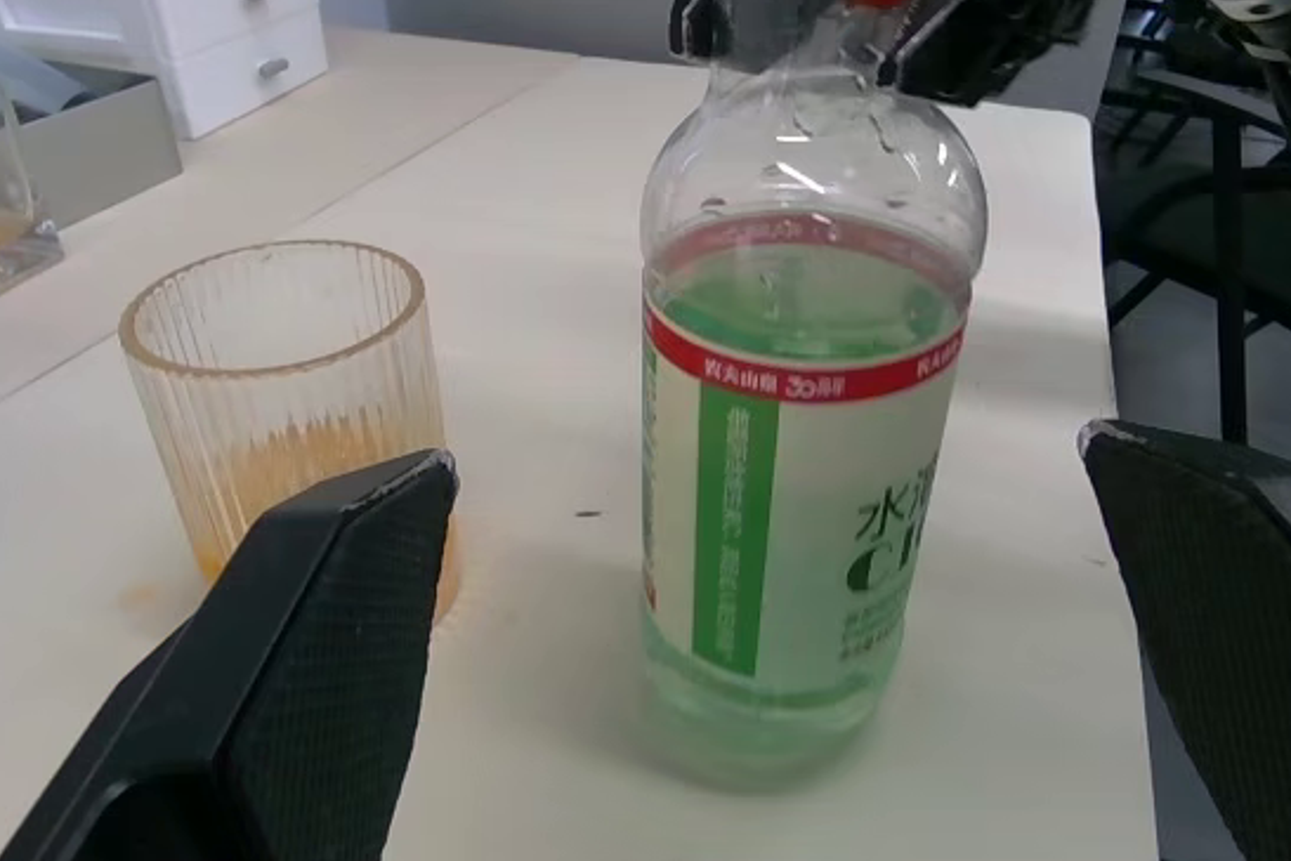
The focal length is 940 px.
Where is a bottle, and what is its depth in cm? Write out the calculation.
Location: (813, 206)
Opposite edges: (645, 297), (968, 297)
Apparent span = 968 - 645 = 323 px
Physical span ≈ 6.1 cm
Depth = focal length * physical span / apparent span = 940 * 6.1 / 323 = 17.8 cm
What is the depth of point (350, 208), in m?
0.498
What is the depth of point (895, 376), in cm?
17.3
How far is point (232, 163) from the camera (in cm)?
54.1
